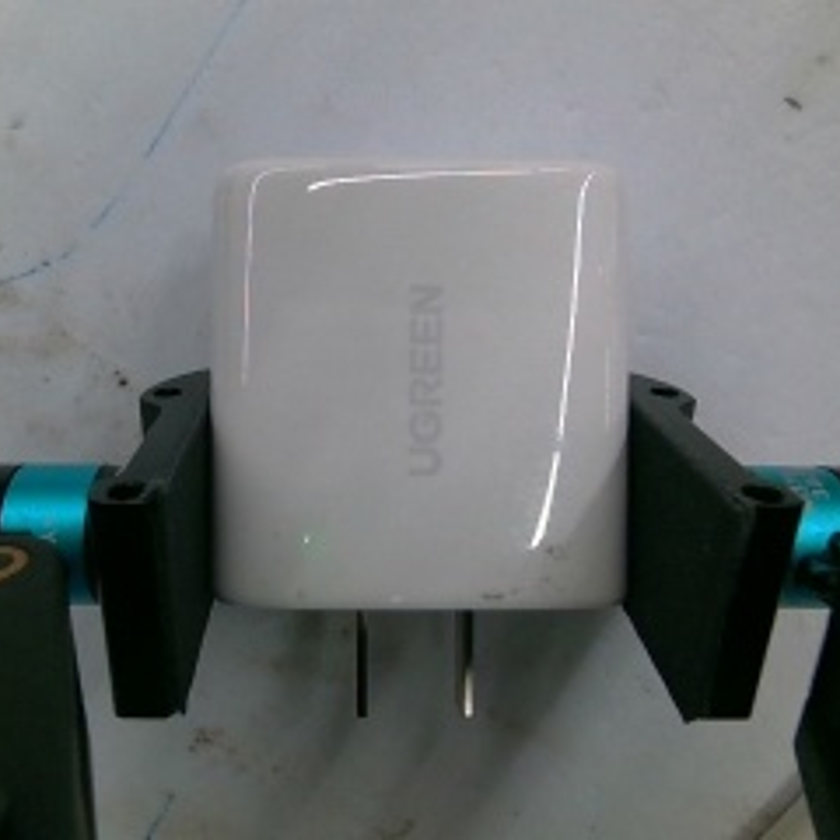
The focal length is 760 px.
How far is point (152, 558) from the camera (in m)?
0.065
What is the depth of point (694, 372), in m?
0.109
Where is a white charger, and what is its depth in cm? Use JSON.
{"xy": [418, 365], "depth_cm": 7.3}
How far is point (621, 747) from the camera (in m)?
0.107
